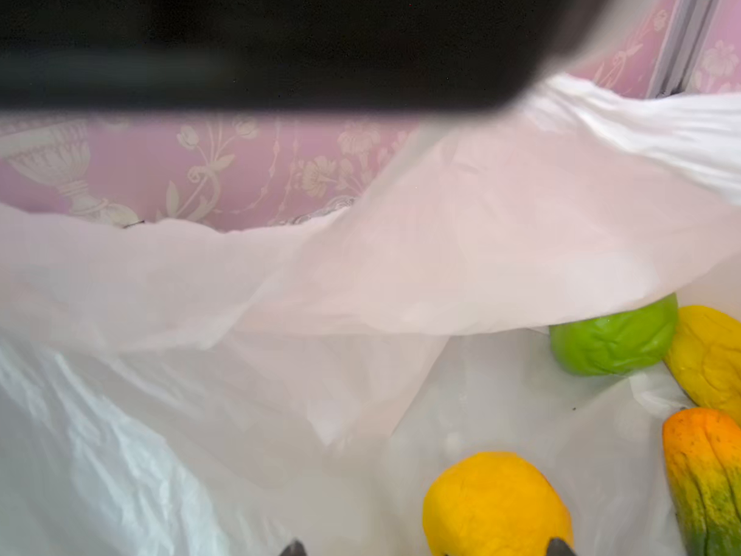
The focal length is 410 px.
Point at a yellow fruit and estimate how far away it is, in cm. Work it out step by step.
Pixel: (494, 510)
Edges: (431, 552), (570, 522)
Size in the image = √((570 − 431)² + (552 − 522)²) = 142 px
Real size ≈ 6.3 cm
Distance from the camera = focal length × real size ÷ size in the image = 410 × 6.3 ÷ 142 = 18.2 cm
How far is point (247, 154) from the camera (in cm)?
43.1
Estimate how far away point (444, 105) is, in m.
0.027
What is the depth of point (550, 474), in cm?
23.7
